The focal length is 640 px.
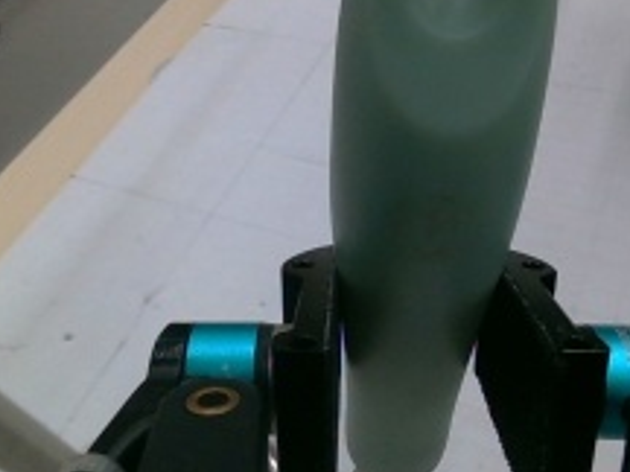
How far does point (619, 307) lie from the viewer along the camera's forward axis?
14.09 inches

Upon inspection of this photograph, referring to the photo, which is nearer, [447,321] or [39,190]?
[447,321]

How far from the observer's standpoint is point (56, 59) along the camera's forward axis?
175.1cm

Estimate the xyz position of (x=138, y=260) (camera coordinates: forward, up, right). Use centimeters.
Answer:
(43.9, -1.8, -11.9)

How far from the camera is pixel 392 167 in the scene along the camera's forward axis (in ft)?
0.256

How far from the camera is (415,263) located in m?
0.086

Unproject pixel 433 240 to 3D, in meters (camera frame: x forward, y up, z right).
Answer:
(0.083, -0.001, 0.016)

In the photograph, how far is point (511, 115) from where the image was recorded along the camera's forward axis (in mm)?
74

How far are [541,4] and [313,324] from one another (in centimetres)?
4.7

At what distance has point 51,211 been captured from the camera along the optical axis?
48.4 cm

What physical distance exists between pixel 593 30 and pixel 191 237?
0.365 metres

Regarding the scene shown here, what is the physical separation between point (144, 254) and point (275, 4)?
0.967 ft

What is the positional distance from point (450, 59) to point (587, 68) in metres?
0.473

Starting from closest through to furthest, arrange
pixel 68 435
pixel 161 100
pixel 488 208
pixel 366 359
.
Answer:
pixel 488 208
pixel 366 359
pixel 68 435
pixel 161 100

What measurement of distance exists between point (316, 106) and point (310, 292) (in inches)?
16.94

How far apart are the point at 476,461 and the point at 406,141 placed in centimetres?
28.3

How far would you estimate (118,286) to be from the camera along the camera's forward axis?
1.403 feet

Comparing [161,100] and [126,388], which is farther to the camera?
[161,100]

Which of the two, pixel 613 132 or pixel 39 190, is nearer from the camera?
pixel 613 132

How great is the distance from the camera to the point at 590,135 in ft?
1.458

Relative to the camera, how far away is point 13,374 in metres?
0.398

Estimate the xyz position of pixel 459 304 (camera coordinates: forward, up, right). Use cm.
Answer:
(9.2, -1.0, 2.1)

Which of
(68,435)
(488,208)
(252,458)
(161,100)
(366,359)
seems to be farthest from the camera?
(161,100)
